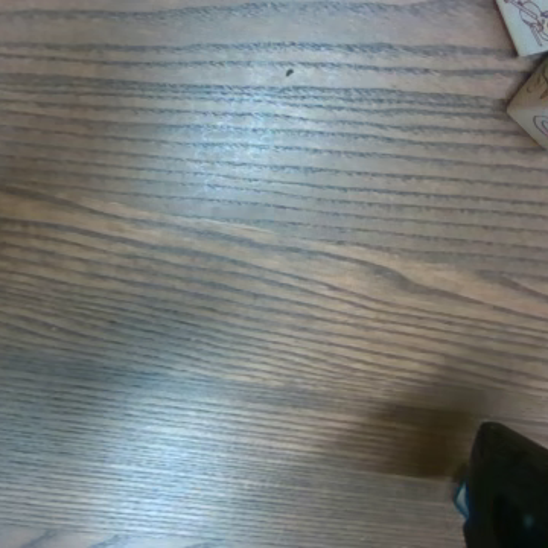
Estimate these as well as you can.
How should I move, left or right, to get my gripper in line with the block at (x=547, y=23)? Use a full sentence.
The block at (x=547, y=23) lies to the gripper's right.
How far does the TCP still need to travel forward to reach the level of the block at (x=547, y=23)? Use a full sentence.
The approach depth from the fingertips to the block at (x=547, y=23) is about 14.1 cm.
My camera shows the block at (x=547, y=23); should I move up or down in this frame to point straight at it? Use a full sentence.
In the camera picture, the vertical way to aim at the block at (x=547, y=23) is up.
